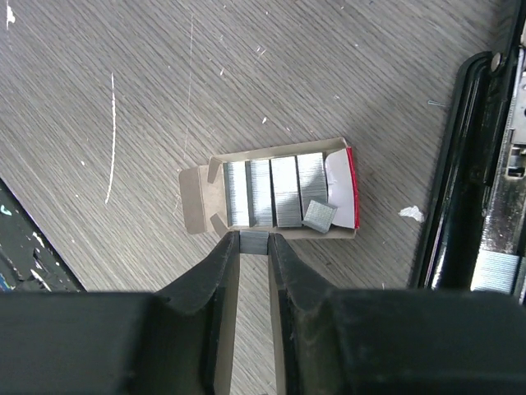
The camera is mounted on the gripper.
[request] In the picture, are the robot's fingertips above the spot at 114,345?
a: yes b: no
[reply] a: yes
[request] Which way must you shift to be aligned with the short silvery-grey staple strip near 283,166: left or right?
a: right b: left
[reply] a: right
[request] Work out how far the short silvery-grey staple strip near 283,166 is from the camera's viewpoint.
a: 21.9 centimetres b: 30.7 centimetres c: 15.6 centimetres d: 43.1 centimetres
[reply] c: 15.6 centimetres
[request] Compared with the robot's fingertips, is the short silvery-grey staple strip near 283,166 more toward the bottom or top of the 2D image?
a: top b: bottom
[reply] a: top
